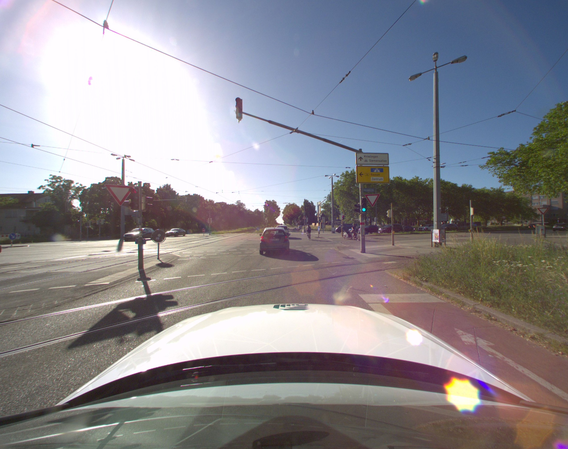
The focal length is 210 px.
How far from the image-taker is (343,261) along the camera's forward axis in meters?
9.54

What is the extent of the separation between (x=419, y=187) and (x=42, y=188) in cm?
9486

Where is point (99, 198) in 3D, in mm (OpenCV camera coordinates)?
(-39853, -5055, 45023)

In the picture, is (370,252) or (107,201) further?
(107,201)

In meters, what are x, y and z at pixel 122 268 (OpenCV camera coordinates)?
(-6.67, 1.79, 8.56)

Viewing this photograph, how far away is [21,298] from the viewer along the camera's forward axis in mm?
4899

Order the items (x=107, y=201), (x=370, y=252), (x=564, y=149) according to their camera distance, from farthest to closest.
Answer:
(x=107, y=201), (x=564, y=149), (x=370, y=252)

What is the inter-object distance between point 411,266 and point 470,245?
6.86 feet

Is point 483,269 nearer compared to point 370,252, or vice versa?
point 483,269

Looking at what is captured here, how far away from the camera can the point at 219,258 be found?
35.7ft

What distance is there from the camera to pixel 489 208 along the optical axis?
76469 mm

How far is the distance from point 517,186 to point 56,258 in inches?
1895

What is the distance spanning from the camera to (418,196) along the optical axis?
60986 millimetres

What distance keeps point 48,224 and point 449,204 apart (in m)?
98.1

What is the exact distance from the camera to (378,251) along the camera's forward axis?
42.5 ft

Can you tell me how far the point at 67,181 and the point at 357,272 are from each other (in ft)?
208

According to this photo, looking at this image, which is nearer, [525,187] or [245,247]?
[245,247]

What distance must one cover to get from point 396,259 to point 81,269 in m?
13.5

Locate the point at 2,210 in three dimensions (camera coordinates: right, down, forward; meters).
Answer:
(-63.75, -2.85, 47.51)

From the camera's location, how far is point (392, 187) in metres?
58.2

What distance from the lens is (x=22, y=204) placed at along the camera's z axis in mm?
58237

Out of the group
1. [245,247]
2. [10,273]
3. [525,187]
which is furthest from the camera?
[525,187]

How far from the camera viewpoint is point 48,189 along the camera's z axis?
45224 mm
